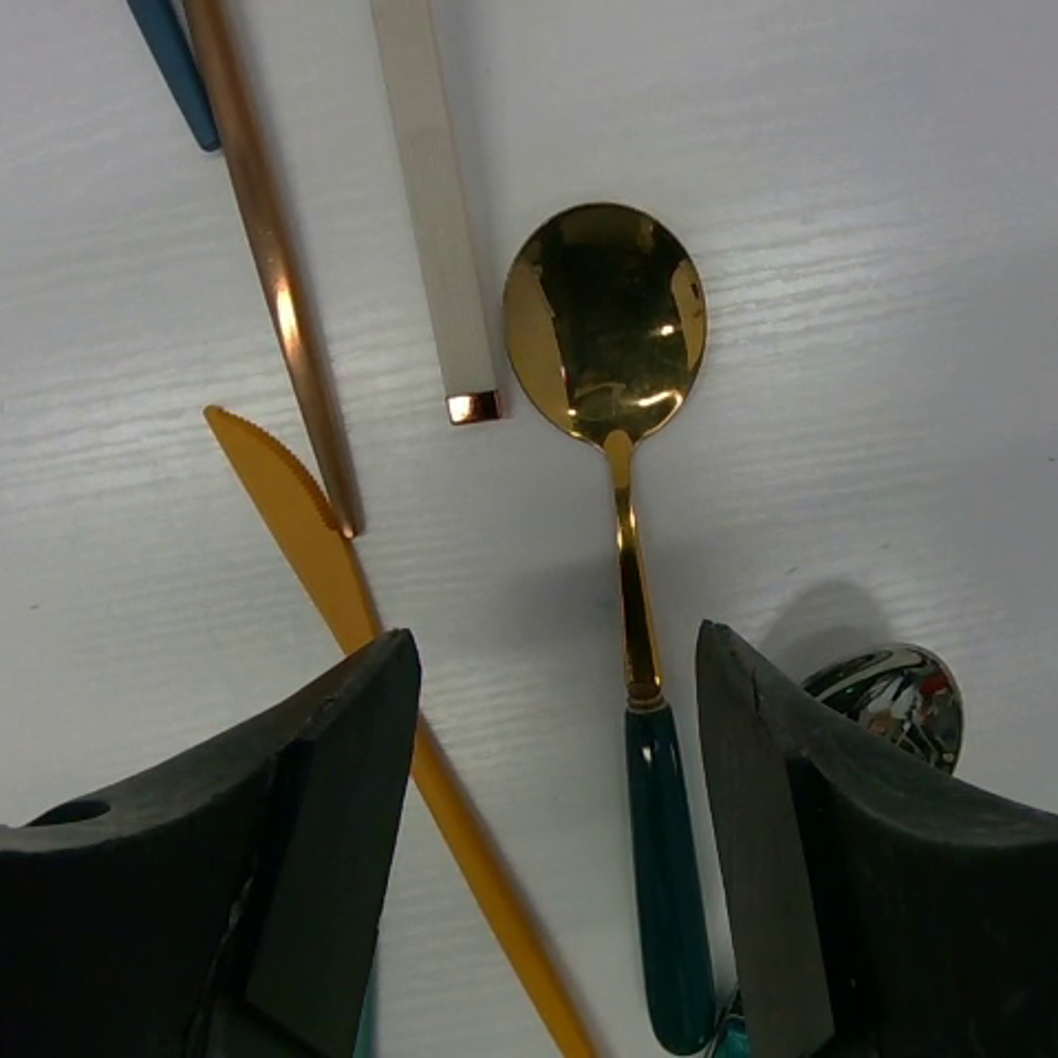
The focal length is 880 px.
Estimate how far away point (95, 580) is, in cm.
19.2
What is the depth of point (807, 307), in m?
0.177
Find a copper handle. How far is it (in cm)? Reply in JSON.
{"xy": [274, 287], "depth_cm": 17.7}
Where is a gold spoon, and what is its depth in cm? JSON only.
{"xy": [605, 320], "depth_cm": 16.7}
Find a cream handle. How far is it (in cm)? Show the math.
Pixel: (439, 221)
Endpoints: (406, 200), (464, 190)
Span in pixels = √((464 - 406)² + (200 - 190)²) = 59 px
Real span ≈ 1.2 cm
Depth = focal length × real span / span in pixels = 880 × 1.2 / 59 = 17.9 cm
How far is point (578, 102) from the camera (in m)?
0.172
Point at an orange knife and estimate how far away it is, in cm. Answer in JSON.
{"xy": [340, 574], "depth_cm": 18.9}
